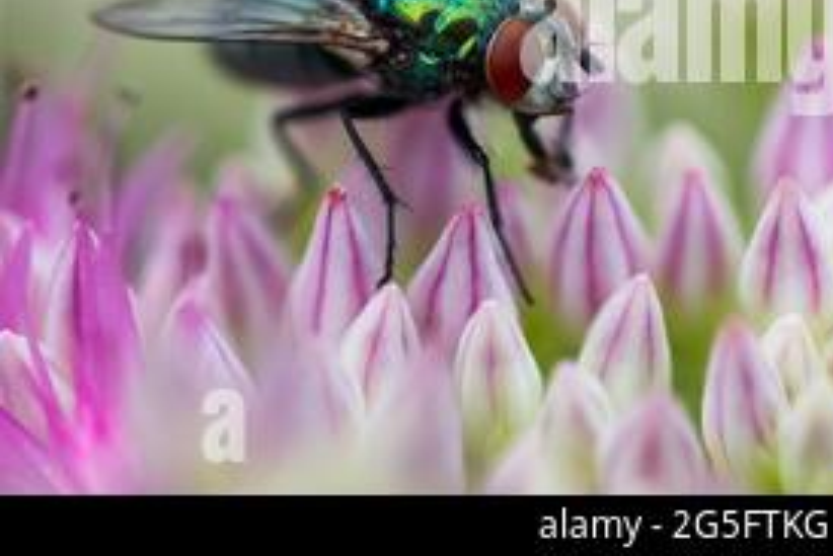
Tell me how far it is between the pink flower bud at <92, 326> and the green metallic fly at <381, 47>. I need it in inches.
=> 0.3 in
